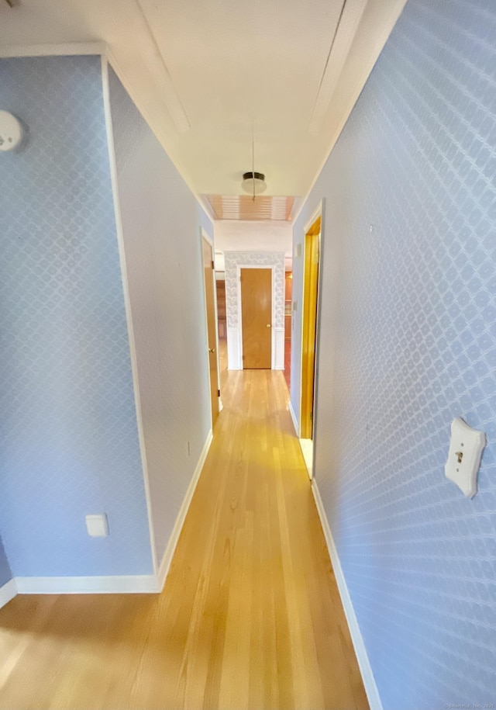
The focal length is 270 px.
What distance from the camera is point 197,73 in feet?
3.66

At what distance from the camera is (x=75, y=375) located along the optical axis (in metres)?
1.17

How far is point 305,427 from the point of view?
9.25 ft

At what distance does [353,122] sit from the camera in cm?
125

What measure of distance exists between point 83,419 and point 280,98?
1728 mm

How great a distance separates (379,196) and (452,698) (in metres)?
1.39

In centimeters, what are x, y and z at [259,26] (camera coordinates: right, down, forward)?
(4, -111, 92)

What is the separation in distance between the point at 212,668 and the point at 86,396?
1.22 m

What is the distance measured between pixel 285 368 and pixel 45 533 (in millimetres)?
4889

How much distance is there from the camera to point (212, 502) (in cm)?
201

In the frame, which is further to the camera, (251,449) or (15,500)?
(251,449)

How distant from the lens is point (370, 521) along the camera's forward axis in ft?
3.49

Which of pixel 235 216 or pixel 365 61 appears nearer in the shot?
pixel 365 61

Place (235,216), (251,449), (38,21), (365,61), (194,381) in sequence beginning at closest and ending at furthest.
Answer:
(38,21), (365,61), (194,381), (251,449), (235,216)

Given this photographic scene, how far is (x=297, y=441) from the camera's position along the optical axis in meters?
2.82

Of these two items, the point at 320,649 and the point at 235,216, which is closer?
the point at 320,649

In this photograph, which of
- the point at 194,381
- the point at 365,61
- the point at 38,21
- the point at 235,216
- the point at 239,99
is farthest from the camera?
the point at 235,216

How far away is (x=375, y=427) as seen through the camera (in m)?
1.03

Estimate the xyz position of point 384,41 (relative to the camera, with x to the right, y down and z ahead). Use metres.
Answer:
(0.46, -1.05, 0.91)

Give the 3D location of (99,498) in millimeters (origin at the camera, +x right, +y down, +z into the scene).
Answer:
(-698, 674, 1279)

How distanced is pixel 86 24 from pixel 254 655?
7.92 feet

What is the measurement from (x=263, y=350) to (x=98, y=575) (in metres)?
4.52

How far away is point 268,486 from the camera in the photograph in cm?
217
